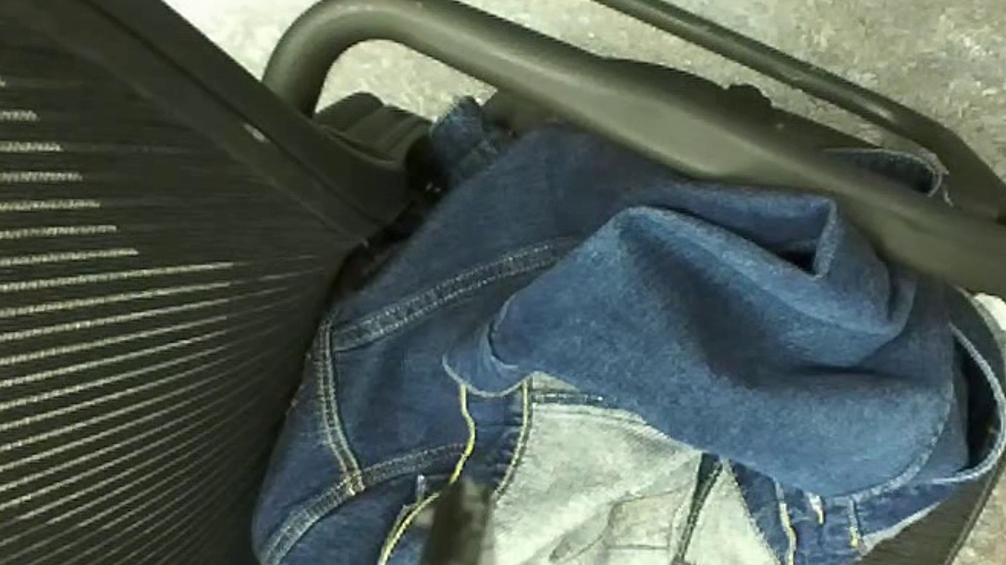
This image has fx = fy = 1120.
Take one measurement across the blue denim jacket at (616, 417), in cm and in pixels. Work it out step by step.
Physical size ~ 34.3 cm
Edge pixels: (317, 336), (934, 505)
Size in the image = sqrt((934 - 317)**2 + (505 - 336)**2) = 640 px
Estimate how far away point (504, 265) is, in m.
0.60
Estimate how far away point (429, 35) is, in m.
0.46
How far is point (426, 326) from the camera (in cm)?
59.9
